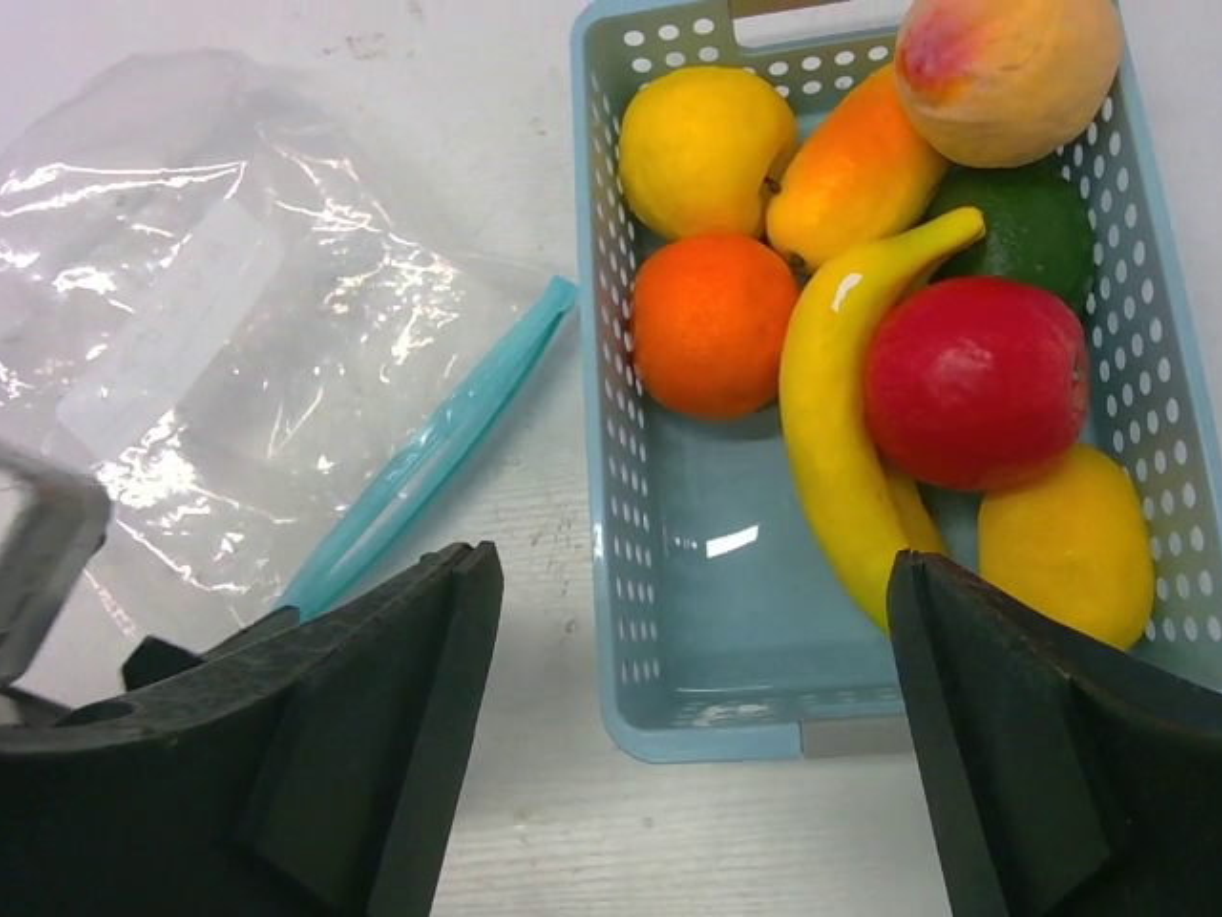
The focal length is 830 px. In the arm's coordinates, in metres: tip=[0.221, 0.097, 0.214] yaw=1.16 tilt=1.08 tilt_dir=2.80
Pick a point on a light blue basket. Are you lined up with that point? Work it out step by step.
Light blue basket: pixel (749, 673)
Where the gripper would land if it went straight down: (764, 597)
Gap right in the image ≈ -0.008 m
Gap up in the image ≈ -0.032 m
Image right, in the arm's axes = (cos(yaw), sin(yaw)) = (cos(1.16), sin(1.16)) = (0.399, 0.917)
Image up, in the arm's axes = (-sin(yaw), cos(yaw)) = (-0.917, 0.399)
Move = gap right · image right + gap up · image up = -0.008 · (0.399, 0.917) + (-0.032) · (-0.917, 0.399) = (0.026, -0.020) m
New position = tip + move = (0.221, 0.097) + (0.026, -0.020) = (0.247, 0.077) m
Distance to move = √(0.026² + (-0.020)²) = 0.033 m
Lined up (within 0.02 m)? 0.033 ≥ 0.02, so no
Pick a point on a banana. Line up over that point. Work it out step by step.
Banana: pixel (865, 514)
Where the gripper would land if it went straight down: (764, 597)
Gap right in the image ≈ 0.039 m
Gap up in the image ≈ 0.027 m
Image right, in the arm's axes = (cos(yaw), sin(yaw)) = (cos(1.16), sin(1.16)) = (0.399, 0.917)
Image up, in the arm's axes = (-sin(yaw), cos(yaw)) = (-0.917, 0.399)
Move = gap right · image right + gap up · image up = 0.039 · (0.399, 0.917) + 0.027 · (-0.917, 0.399) = (-0.009, 0.047) m
New position = tip + move = (0.221, 0.097) + (-0.009, 0.047) = (0.212, 0.144) m
Distance to move = √((-0.009)² + 0.047²) = 0.048 m
Lined up before moving (within 0.02 m)? 0.048 ≥ 0.02, so no
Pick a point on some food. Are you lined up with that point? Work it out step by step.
Food: pixel (978, 358)
Where the gripper would land if it went straight down: (764, 597)
Gap right in the image ≈ 0.075 m
Gap up in the image ≈ 0.072 m
Image right, in the arm's axes = (cos(yaw), sin(yaw)) = (cos(1.16), sin(1.16)) = (0.399, 0.917)
Image up, in the arm's axes = (-sin(yaw), cos(yaw)) = (-0.917, 0.399)
Move = gap right · image right + gap up · image up = 0.075 · (0.399, 0.917) + 0.072 · (-0.917, 0.399) = (-0.036, 0.098) m
New position = tip + move = (0.221, 0.097) + (-0.036, 0.098) = (0.185, 0.195) m
Distance to move = √((-0.036)² + 0.098²) = 0.104 m
Lined up (within 0.02 m)? 0.104 ≥ 0.02, so no
